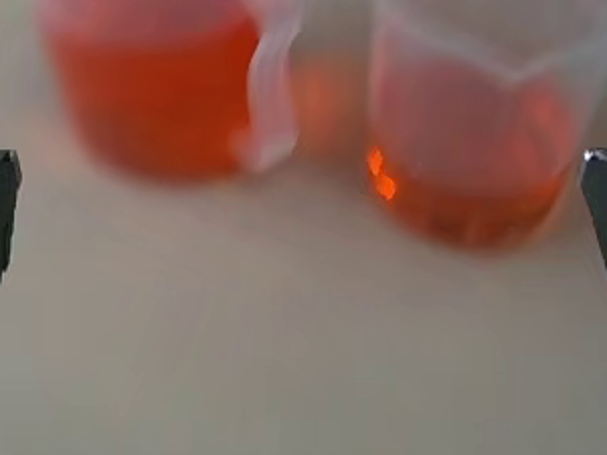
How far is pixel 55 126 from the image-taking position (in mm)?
275

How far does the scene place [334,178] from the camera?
0.255m

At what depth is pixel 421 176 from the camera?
238mm

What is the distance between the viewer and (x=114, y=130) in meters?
0.251

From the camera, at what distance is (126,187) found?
0.255 metres

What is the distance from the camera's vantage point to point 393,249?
240 millimetres
